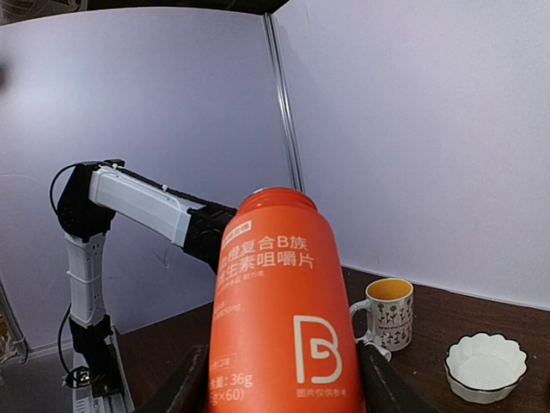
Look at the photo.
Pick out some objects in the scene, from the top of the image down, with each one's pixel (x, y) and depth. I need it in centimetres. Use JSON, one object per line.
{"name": "white mug", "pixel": [388, 303], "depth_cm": 44.4}
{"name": "white bowl", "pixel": [483, 368], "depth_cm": 33.7}

